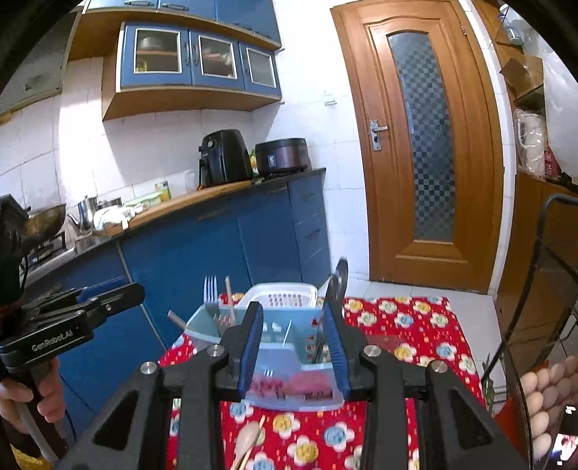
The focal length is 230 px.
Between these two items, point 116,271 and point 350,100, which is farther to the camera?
point 350,100

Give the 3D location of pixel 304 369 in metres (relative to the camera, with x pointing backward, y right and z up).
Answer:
(-0.215, 0.016, -0.143)

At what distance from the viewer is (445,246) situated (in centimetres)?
115.5

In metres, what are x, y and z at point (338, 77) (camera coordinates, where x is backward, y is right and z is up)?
(-1.170, 0.302, 0.995)

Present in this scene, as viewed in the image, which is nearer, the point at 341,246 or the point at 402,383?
the point at 402,383

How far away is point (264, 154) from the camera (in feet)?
4.232

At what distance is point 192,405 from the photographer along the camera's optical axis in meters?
0.048

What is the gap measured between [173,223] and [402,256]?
1286 millimetres

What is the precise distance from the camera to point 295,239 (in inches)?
49.99

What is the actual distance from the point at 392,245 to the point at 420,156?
1.914ft

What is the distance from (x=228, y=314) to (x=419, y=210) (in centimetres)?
126.7

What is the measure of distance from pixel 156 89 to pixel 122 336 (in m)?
0.965

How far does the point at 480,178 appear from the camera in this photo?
910 mm

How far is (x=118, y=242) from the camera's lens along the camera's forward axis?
521 mm

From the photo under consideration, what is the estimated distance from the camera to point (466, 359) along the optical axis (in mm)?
242

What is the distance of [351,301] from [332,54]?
1464 mm

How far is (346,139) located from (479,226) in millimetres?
965

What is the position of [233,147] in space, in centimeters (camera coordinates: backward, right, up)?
(-107.1, -27.7, 43.9)

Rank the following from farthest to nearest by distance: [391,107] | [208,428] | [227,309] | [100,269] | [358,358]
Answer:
[391,107], [100,269], [227,309], [358,358], [208,428]

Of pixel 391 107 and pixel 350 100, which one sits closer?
pixel 391 107

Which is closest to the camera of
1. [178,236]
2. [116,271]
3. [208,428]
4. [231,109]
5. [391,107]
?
[208,428]

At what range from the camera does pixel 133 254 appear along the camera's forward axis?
1.835ft

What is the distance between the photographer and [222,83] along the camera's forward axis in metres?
0.985
